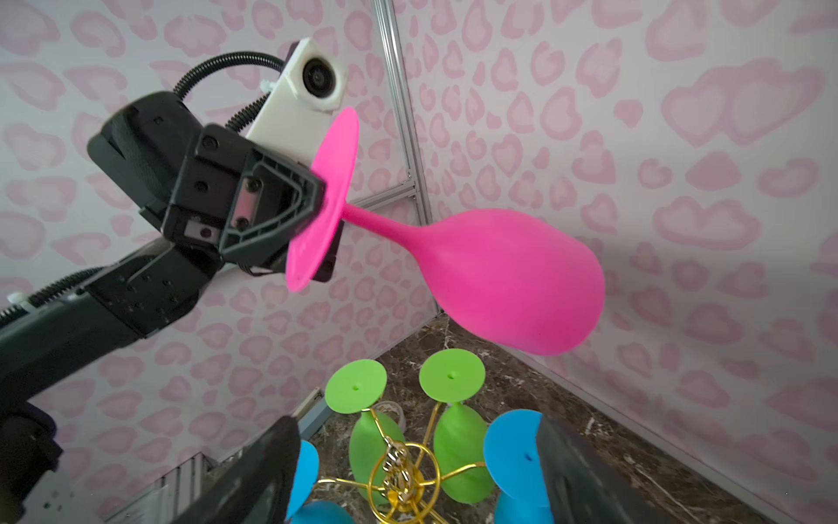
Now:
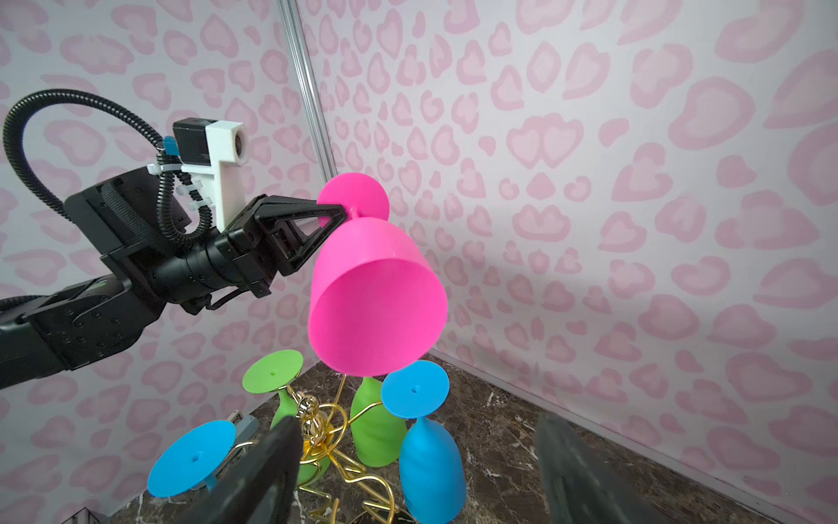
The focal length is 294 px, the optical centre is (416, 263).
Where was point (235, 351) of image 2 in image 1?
[316, 329]
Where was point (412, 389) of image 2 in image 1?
[525, 454]
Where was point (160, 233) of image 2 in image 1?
moved
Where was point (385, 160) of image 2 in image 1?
[476, 135]
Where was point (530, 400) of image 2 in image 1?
[644, 437]
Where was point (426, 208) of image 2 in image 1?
[524, 194]
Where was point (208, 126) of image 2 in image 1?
moved
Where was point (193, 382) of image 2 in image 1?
[281, 356]
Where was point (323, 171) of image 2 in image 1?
[404, 148]
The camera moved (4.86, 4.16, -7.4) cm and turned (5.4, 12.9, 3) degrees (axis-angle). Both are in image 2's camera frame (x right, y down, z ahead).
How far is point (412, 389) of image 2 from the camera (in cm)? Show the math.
In image 1: (525, 454)
Lens distortion: small, but non-square pixels can throw off triangulation
Depth ≈ 32.2 cm
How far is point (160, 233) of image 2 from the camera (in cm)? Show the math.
In image 1: it moved, so can't triangulate
Depth ≈ 27.0 cm
